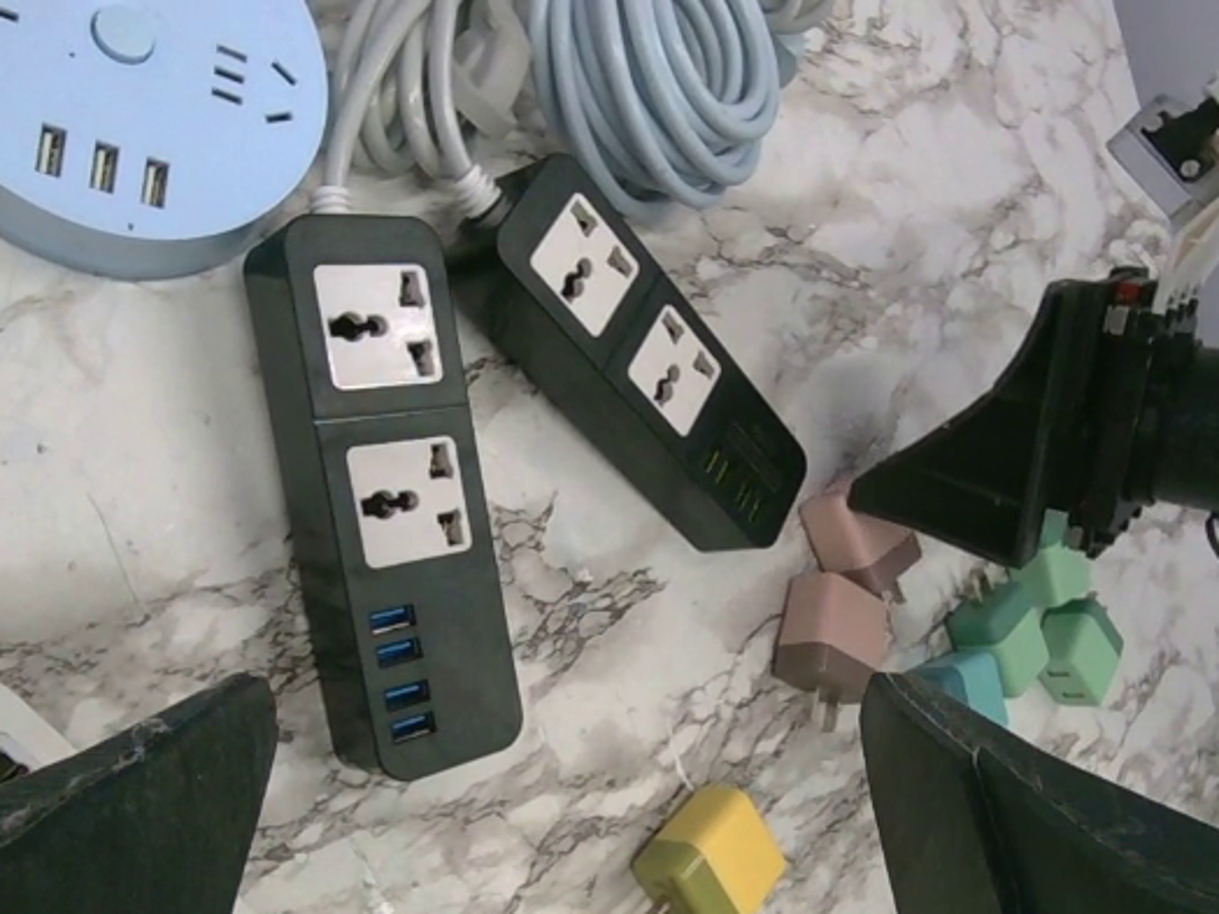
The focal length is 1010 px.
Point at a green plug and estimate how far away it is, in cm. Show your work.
Location: (1080, 633)
Endpoints: (1082, 601), (1082, 705)
Apparent size = 705 − 601 = 104 px
Real size ≈ 5.6 cm
Depth = focal length × real size / apparent size = 1010 × 5.6 / 104 = 54.4 cm
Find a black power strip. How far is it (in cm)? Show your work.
Location: (347, 277)
Endpoints: (335, 218), (436, 774)
Apparent size = √((436 − 335)² + (774 − 218)²) = 565 px
Real size ≈ 15.8 cm
Depth = focal length × real size / apparent size = 1010 × 15.8 / 565 = 28.2 cm
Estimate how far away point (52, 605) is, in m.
0.261
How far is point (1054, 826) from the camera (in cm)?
8.9
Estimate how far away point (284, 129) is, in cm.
28.0
